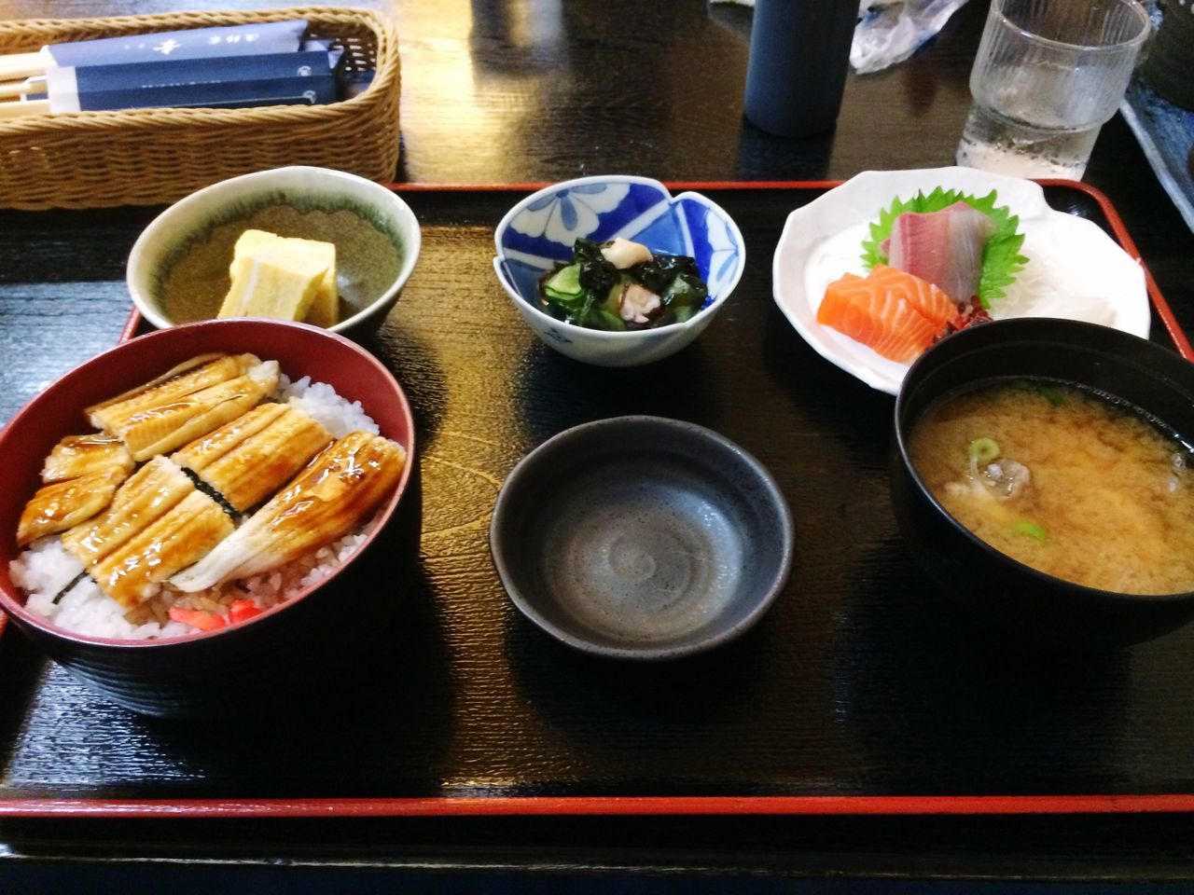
Looking through the camera, the grey ceramic dish at [643, 538] is about 412 mm away.
The real-world distance between the green ceramic bowl at [284, 210] and the grey ceramic dish at [643, 538] is approximately 206 mm.
In the real scene, the sashimi garnish at [992, 251] and the blue and white floral bowl at [605, 222] are separated by 162 mm, point to point.
The distance from the camera to the green ceramic bowl at [284, 210] is 488 mm.
The straight-line distance between point [12, 739] and the white sashimi plate at [1036, 290] is 417 mm.
